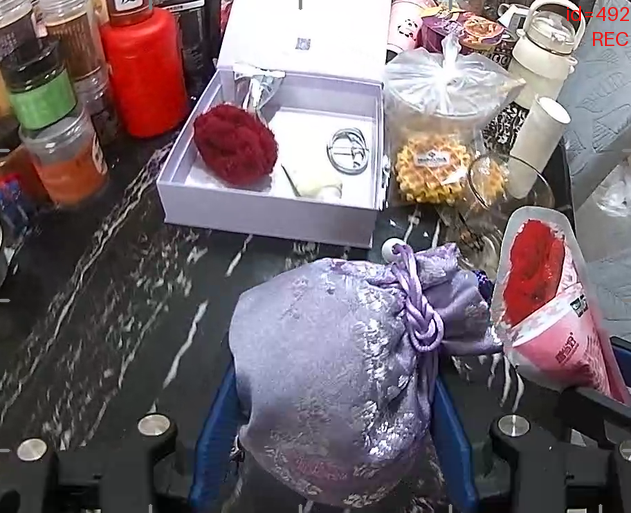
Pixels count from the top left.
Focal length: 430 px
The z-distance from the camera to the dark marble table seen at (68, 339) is 353 mm.
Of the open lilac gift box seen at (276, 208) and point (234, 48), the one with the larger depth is point (234, 48).
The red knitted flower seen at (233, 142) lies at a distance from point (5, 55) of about 284 mm.
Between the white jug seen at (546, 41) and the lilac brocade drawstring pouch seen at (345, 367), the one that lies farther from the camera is the white jug.
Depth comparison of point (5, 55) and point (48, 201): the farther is point (48, 201).
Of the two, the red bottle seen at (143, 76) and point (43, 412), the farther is the red bottle seen at (143, 76).
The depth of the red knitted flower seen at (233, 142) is 440 mm.
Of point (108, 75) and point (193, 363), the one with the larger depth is point (108, 75).
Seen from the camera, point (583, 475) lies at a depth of 62 mm.
